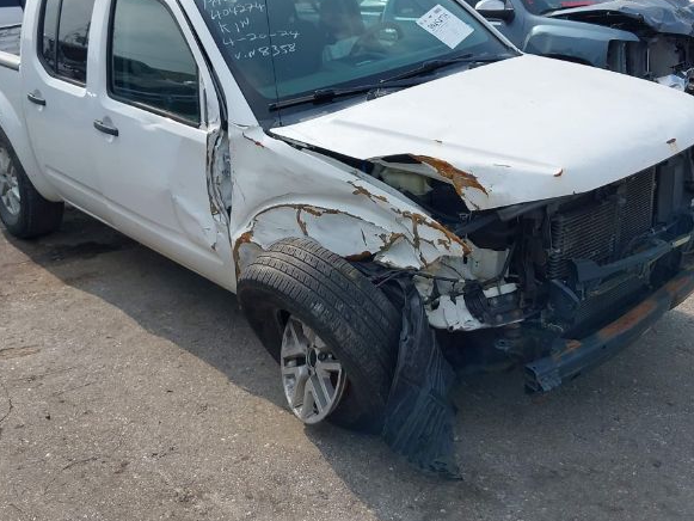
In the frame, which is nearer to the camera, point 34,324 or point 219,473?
point 219,473

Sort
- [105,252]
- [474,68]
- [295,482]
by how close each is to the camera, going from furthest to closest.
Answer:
[105,252], [474,68], [295,482]

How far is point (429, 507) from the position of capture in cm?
321

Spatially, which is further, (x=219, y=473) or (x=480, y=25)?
(x=480, y=25)

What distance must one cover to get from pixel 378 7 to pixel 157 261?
2411 mm

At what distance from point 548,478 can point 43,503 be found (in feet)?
6.46

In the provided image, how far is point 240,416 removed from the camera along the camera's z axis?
3861 mm

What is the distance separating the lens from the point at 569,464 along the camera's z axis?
3421mm

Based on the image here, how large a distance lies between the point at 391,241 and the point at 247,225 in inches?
32.9

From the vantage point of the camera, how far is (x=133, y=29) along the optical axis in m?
4.35

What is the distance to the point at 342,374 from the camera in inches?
134

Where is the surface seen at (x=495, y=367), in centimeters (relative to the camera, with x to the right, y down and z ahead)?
(56, 41, 326)

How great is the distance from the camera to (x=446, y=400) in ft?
10.3

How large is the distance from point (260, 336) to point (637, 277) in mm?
1637

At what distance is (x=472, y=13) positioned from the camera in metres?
4.75

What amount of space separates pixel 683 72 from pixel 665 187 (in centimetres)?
541

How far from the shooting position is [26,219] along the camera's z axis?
19.5ft

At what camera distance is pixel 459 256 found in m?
3.00

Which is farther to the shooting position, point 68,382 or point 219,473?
point 68,382

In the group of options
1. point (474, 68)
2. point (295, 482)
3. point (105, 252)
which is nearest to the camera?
point (295, 482)

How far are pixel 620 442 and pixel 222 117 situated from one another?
218 cm

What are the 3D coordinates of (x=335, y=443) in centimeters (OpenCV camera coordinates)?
(-5, 77, 362)

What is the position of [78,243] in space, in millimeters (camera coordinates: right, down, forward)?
(-1974, -128, 6221)
